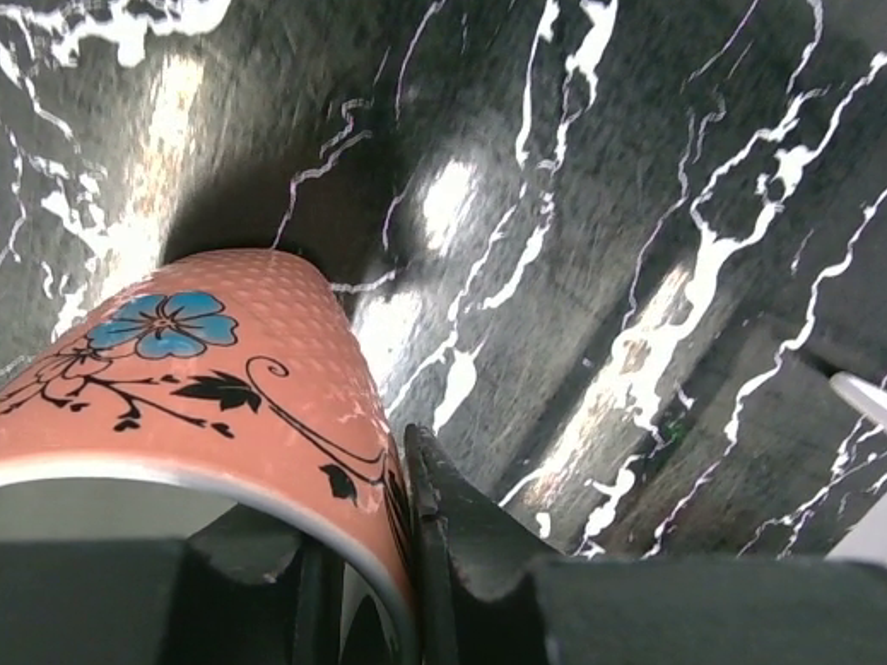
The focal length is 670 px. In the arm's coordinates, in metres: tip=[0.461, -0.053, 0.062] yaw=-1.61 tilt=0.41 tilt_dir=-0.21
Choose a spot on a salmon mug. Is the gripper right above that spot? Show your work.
Salmon mug: pixel (214, 388)
Where the gripper would land: (372, 339)
Error right in the picture ~ -0.026 m
Error up in the picture ~ 0.036 m, after correcting for the viewing angle (in raw pixels, the point is below the landing spot)
Picture right, in the arm's axes = (cos(yaw), sin(yaw)) = (cos(-1.61), sin(-1.61)) = (-0.039, -0.999)
Picture up, in the arm's axes = (-sin(yaw), cos(yaw)) = (0.999, -0.039)
Move = error right * picture right + error up * picture up = -0.026 * (-0.039, -0.999) + 0.036 * (0.999, -0.039) = (0.037, 0.025) m
New position = tip + move = (0.461, -0.053) + (0.037, 0.025) = (0.498, -0.028) m
Distance to move = sqrt(0.037**2 + 0.025**2) = 0.045 m
Lined up (within 0.02 m)? 0.045 >= 0.02, so no
